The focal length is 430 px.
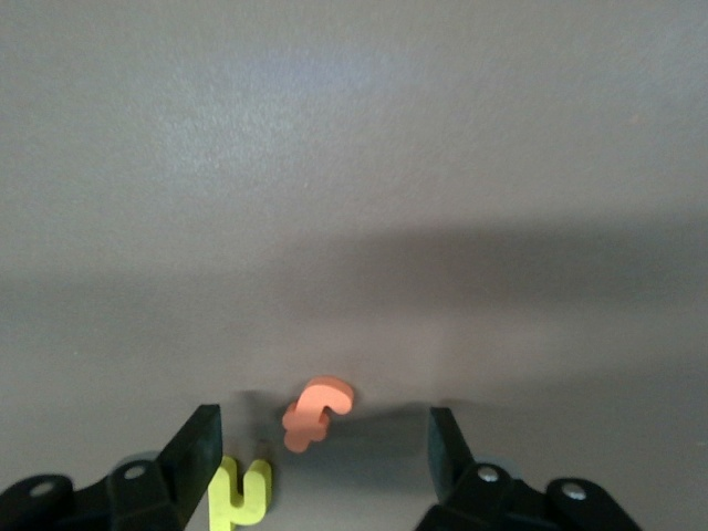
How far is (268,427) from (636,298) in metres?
0.141

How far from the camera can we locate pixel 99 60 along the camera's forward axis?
0.150 m

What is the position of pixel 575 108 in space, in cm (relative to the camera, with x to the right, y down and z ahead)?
(6.9, -5.0, 13.4)

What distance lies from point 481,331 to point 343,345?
0.163 ft

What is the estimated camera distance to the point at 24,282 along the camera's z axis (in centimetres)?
16.9

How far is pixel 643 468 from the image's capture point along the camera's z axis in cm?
15.1

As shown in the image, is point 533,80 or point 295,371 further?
point 295,371

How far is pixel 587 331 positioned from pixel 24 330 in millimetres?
216

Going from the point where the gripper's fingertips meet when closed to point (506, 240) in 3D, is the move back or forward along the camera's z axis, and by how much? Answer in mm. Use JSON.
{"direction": "back", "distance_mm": 20}

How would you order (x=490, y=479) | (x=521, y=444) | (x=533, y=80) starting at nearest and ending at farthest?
(x=490, y=479) → (x=533, y=80) → (x=521, y=444)

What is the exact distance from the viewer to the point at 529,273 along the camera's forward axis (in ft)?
0.474

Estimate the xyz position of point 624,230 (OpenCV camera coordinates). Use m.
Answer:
(0.087, -0.012, 0.138)

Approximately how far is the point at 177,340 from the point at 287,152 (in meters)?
0.083

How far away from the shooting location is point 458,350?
15.2 centimetres

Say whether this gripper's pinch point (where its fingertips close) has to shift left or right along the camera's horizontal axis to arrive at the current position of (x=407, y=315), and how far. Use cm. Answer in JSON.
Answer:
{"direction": "right", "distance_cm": 2.9}

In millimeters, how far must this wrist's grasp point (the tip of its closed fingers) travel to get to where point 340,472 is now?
21

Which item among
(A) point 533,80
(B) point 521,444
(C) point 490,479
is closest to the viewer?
(C) point 490,479

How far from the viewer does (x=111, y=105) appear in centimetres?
15.3

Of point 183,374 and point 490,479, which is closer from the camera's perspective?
point 490,479

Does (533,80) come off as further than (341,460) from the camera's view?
No

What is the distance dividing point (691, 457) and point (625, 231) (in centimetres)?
8.4

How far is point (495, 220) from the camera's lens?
0.469 ft

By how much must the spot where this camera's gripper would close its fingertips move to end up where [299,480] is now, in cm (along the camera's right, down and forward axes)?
(-1.2, 2.5, 0.6)

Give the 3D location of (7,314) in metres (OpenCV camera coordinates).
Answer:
(-0.142, 0.019, 0.172)

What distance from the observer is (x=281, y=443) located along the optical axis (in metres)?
0.168

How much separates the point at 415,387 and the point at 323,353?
0.036 m

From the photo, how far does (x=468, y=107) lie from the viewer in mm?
138
